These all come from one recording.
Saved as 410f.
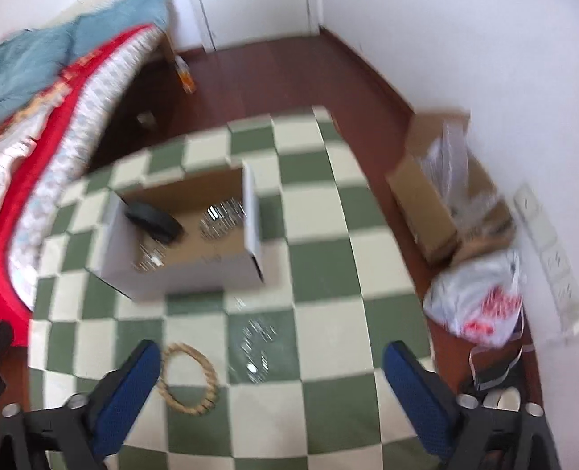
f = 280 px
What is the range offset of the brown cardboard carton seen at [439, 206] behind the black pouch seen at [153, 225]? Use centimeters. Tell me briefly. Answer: By about 33.0 cm.
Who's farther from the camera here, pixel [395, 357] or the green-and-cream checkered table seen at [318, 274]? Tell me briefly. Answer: The green-and-cream checkered table seen at [318, 274] is further.
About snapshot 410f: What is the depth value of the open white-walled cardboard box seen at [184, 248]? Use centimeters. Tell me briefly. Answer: Estimated at 32.6 cm.
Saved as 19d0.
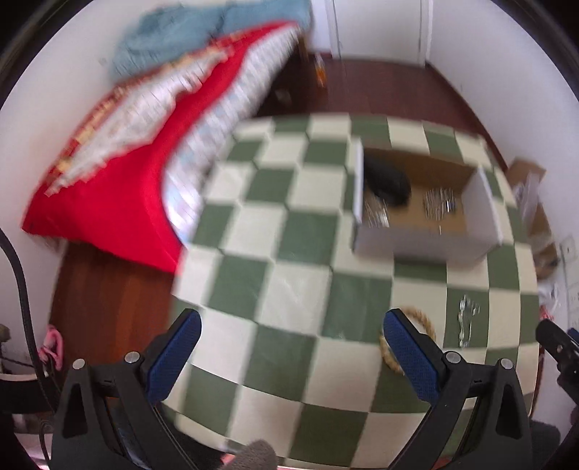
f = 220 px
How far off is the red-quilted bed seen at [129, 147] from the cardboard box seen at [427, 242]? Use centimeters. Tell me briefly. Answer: Roughly 58.1 cm.
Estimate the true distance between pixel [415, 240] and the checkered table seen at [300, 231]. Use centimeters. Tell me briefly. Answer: Estimated: 14.1 cm.
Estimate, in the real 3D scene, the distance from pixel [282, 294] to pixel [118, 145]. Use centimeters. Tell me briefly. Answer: Just about 54.8 cm.
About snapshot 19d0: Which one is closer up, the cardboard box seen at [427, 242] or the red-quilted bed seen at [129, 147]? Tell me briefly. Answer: The closer one is the cardboard box.
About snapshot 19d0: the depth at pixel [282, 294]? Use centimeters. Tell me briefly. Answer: 25.1 cm from the camera.
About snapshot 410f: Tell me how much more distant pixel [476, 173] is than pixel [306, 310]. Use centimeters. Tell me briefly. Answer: Pixel [476, 173] is farther by 41.8 cm.
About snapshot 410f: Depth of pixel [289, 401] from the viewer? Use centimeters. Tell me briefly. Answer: Depth: 23.0 cm.
